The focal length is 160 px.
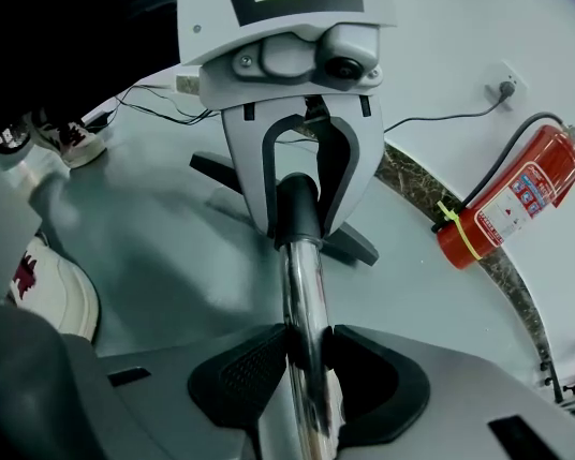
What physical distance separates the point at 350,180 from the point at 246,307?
16.4 centimetres

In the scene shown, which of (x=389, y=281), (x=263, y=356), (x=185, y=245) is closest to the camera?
(x=263, y=356)

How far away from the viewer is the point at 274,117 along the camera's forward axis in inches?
3.54

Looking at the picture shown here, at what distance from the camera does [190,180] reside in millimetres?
271

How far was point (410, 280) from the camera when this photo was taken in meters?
0.234

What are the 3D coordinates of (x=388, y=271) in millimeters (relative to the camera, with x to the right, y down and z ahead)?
(172, 70, 237)

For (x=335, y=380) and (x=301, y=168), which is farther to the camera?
(x=301, y=168)

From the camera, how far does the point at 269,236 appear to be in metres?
0.141

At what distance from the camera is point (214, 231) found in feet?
0.720

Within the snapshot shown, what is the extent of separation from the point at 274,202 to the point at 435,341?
330 millimetres

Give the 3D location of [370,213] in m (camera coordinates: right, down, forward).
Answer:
(0.178, -0.037, 0.321)

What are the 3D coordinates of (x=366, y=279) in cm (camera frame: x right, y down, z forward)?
(11.9, 7.5, 22.0)

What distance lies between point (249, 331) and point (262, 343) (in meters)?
0.015

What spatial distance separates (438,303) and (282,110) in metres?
0.381

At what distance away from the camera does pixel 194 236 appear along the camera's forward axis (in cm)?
20.9

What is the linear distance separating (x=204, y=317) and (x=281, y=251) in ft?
0.392

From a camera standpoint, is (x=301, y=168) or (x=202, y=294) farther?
(x=301, y=168)

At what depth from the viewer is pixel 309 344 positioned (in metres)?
0.089

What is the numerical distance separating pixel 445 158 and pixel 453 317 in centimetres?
39.5

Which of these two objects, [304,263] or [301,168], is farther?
[301,168]

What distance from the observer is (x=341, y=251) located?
0.242 meters

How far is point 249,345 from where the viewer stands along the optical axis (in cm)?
6.4

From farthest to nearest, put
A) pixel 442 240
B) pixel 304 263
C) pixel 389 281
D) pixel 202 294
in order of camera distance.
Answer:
pixel 442 240 > pixel 389 281 > pixel 202 294 > pixel 304 263
